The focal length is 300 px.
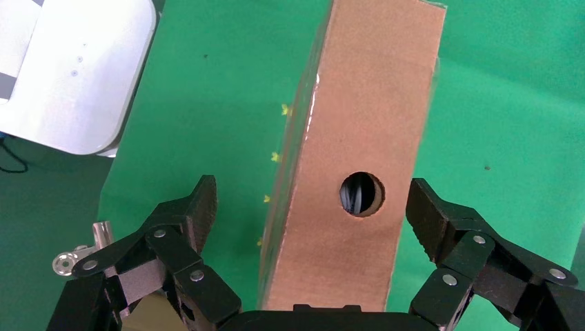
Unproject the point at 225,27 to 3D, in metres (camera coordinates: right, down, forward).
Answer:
(-0.081, -0.166, 0.353)

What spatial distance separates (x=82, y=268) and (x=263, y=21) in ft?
1.10

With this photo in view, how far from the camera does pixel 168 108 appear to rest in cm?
35.1

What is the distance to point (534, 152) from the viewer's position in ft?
1.19

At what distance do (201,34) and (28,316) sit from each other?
1.441 feet

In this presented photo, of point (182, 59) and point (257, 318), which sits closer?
point (257, 318)

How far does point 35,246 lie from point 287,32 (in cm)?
43.8

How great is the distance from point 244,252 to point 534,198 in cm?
35.4

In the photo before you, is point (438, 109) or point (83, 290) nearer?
point (83, 290)

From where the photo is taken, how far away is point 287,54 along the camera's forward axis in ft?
1.15

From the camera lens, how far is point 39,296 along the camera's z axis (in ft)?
1.33

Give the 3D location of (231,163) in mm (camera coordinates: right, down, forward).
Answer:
(-73, -6, 349)

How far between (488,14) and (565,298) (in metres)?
0.39

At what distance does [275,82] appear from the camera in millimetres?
351

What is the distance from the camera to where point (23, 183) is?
408mm

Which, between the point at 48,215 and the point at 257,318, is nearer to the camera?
the point at 257,318

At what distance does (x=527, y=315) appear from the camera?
0.09m

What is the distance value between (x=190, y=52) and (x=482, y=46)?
0.35 m

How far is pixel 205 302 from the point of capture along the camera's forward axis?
0.07m

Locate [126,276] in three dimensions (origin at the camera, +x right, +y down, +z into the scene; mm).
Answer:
(-51, 33, 91)

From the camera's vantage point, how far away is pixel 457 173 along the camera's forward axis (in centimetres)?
35.8
